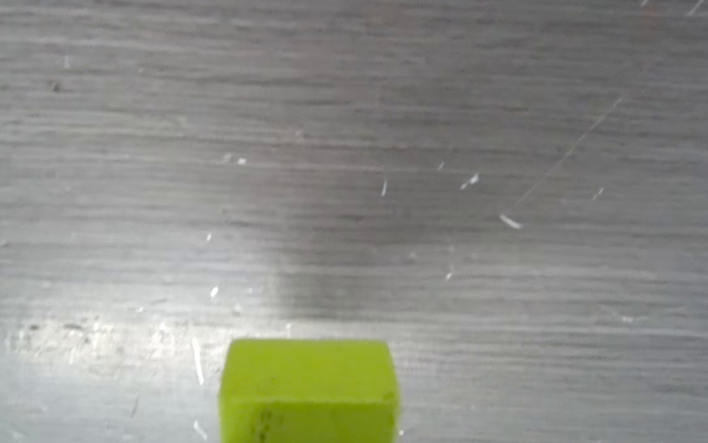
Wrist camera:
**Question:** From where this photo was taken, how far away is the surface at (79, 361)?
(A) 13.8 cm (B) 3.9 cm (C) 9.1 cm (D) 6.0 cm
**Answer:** (A) 13.8 cm

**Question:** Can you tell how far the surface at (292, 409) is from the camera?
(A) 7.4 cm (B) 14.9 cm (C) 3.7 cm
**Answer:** (A) 7.4 cm

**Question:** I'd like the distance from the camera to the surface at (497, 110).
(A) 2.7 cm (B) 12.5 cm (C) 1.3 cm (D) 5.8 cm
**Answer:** (B) 12.5 cm

